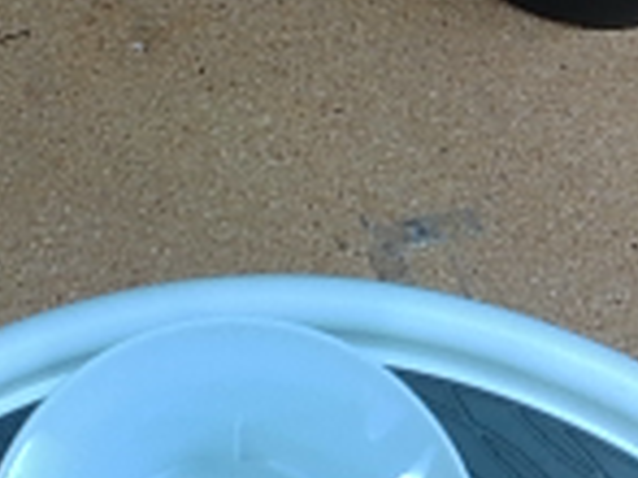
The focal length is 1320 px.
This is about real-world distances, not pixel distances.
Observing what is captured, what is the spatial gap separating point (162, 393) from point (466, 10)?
352 mm

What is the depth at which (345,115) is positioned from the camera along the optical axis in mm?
521

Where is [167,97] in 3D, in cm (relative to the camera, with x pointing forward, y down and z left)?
(52.0, -5.6, 6.0)

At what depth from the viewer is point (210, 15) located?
1.768ft

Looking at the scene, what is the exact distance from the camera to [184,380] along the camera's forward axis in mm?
224

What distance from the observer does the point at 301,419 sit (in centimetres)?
23.7

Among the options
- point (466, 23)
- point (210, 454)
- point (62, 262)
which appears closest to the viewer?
point (210, 454)

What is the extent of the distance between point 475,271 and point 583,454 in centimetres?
21.4

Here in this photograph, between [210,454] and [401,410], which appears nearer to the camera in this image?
[401,410]

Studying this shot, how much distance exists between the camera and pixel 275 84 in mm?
526

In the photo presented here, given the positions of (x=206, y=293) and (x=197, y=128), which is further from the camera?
(x=197, y=128)

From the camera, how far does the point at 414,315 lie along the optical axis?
0.284 metres

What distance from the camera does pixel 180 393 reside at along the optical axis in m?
0.230

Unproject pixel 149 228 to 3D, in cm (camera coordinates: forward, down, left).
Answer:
(49.4, -0.4, 6.3)

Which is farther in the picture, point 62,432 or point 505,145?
point 505,145

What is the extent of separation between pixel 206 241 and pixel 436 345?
220mm

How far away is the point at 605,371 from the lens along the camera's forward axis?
0.281m

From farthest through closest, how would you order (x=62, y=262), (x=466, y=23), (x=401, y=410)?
(x=466, y=23) > (x=62, y=262) > (x=401, y=410)

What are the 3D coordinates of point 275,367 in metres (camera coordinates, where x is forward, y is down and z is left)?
(0.219, 0.021, 0.007)

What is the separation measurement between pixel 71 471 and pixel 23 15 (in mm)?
342

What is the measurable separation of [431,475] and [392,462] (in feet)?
0.047

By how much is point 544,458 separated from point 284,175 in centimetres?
24.3

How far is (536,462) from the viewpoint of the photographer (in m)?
0.282
